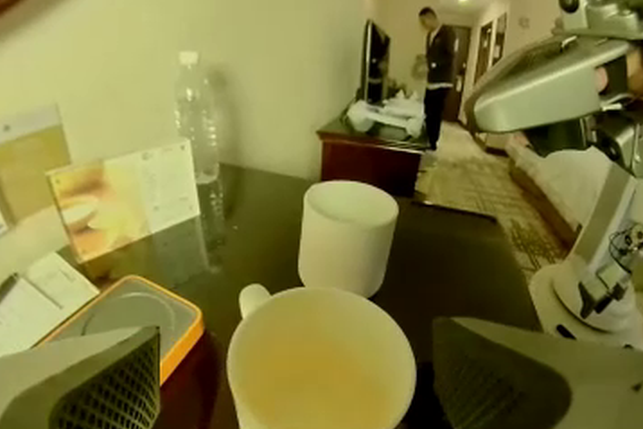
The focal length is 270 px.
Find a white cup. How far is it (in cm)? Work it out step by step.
Pixel: (342, 246)
Opposite edges: (302, 229), (391, 244)
Size in pixels = sqrt((391 - 302)^2 + (244 - 229)^2) = 90 px
Real size ≈ 7.4 cm
Depth = focal length * real size / size in pixels = 270 * 7.4 / 90 = 22.2 cm
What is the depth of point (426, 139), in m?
1.063
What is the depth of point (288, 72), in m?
0.838
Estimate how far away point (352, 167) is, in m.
1.167
